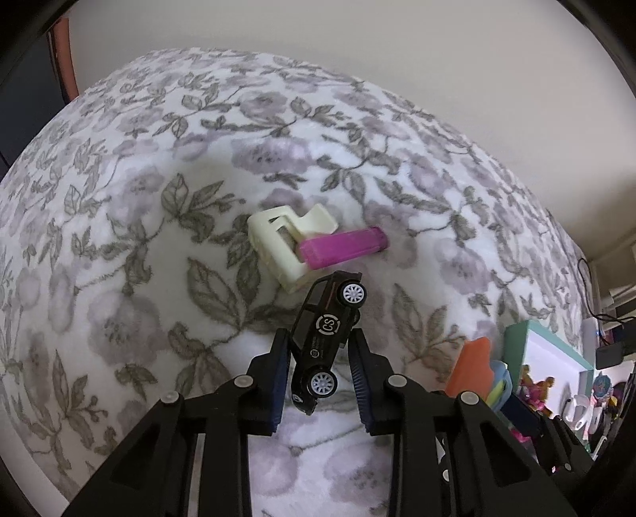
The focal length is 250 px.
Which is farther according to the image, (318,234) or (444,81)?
(444,81)

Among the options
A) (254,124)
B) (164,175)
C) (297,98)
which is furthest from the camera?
(297,98)

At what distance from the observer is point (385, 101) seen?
0.300 m

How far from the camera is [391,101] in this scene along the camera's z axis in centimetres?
30.5

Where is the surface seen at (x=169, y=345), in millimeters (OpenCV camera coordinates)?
(-97, 48, 135)

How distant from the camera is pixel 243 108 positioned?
235 mm

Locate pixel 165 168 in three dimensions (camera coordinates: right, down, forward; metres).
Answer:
(-0.141, -0.098, 0.181)

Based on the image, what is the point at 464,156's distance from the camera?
0.289m

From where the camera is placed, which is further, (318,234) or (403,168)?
(403,168)

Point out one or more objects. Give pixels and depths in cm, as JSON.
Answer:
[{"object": "purple lighter", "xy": [344, 249], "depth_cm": 15.7}, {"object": "black toy car", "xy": [326, 342], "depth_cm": 10.8}, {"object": "floral blanket", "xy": [138, 238], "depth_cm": 15.5}]

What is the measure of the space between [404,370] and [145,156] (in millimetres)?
306

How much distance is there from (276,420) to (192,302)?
4.31 inches

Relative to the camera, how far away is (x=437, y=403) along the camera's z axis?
6.9 centimetres

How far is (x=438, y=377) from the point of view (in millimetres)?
162

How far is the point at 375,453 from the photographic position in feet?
0.437

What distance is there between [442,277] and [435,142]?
21.7cm

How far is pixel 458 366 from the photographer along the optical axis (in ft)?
0.443

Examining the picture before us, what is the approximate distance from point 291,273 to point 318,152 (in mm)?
141
